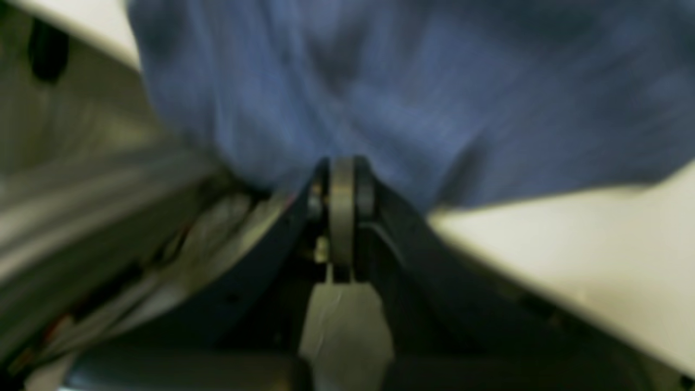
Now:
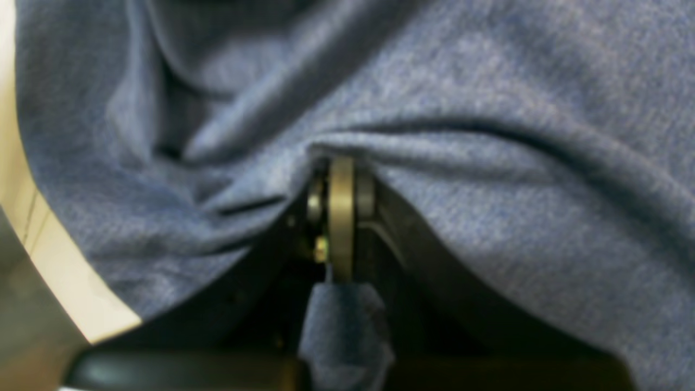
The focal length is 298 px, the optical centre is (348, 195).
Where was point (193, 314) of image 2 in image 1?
on the gripper
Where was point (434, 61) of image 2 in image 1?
out of view
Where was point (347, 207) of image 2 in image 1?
moved
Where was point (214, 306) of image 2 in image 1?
on the gripper
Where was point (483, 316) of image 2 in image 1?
on the gripper
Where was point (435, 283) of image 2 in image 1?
on the gripper
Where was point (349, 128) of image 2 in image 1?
moved
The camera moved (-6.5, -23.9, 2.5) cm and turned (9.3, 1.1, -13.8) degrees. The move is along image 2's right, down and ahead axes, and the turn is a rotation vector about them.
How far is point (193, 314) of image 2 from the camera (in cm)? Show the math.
Same point in image 1: it moves with the camera, so can't triangulate
Estimated depth ≈ 5.2 cm
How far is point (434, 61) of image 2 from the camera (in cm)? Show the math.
Same point in image 1: out of view, so can't triangulate
Estimated depth ≈ 10.2 cm
